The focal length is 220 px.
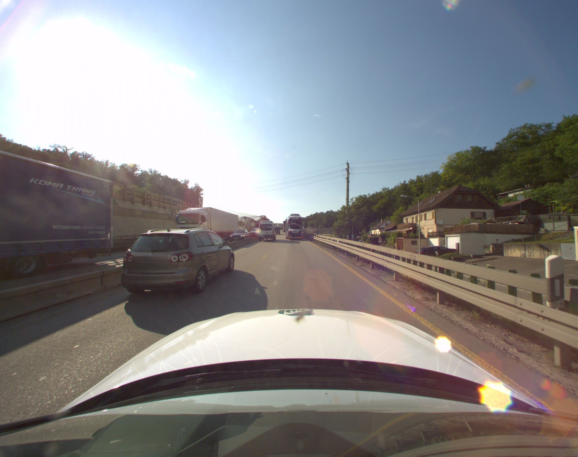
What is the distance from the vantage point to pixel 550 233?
2253cm

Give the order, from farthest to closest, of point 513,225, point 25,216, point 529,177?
point 529,177 > point 513,225 > point 25,216

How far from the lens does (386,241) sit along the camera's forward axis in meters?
44.7

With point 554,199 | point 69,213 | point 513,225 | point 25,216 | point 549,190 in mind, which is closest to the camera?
point 25,216

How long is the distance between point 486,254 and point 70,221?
31366mm

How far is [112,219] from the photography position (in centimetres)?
1067

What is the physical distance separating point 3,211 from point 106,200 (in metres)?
3.82

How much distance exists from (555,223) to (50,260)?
130ft

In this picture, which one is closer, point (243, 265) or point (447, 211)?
point (243, 265)

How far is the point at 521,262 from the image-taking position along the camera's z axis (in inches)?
675

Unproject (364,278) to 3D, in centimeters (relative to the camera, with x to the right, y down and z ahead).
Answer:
(213, 152, 645)

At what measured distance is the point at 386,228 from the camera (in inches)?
2449

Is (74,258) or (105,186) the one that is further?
(105,186)

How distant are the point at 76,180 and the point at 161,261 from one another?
8.39 meters

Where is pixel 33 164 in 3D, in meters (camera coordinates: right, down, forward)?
(-8.87, -2.12, 7.38)

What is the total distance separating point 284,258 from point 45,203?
9.38m

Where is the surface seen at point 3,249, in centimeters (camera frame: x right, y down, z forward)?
(-888, 68, 662)

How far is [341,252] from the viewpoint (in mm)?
13749

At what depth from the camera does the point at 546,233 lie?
22724 mm

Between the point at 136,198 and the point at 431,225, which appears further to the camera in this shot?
the point at 431,225

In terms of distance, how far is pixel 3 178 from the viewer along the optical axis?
6640 millimetres

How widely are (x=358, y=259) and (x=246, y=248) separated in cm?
1014

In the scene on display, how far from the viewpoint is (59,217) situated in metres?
8.23
